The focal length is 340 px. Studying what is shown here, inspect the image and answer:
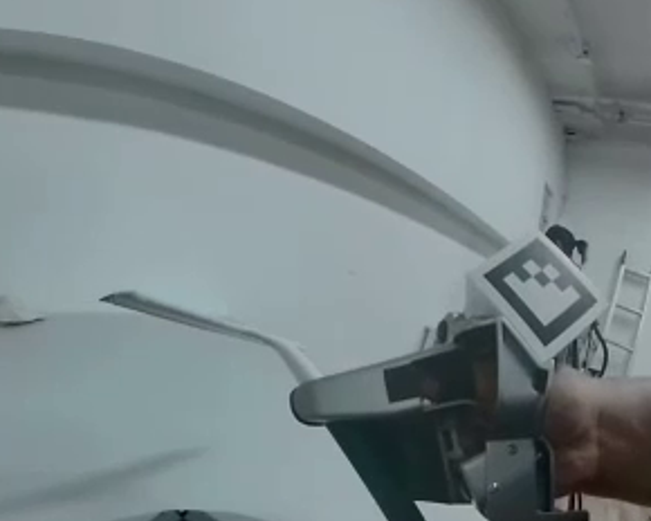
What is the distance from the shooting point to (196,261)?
110.3cm

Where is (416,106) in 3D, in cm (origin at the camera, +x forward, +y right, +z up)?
(165.6, 43.8, 69.9)

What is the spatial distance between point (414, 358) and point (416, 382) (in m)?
0.014

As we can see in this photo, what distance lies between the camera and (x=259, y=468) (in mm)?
394

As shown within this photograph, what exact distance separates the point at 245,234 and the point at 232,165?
24.8cm

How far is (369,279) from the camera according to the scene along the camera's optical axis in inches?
70.92

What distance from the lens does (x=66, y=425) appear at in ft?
1.071

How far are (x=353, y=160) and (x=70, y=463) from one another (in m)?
1.540

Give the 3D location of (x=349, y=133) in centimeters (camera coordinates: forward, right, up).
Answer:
(133.7, 10.1, 46.7)

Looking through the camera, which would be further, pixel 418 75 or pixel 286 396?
pixel 418 75

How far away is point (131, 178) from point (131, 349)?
540 millimetres

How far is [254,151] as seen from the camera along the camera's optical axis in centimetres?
122.2

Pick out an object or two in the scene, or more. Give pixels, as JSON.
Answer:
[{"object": "squeegee", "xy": [191, 317]}]

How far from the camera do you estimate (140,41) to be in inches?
30.06

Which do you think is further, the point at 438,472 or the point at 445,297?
the point at 445,297

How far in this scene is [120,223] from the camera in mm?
900

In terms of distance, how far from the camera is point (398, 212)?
188.3cm

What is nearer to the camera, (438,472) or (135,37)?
(438,472)
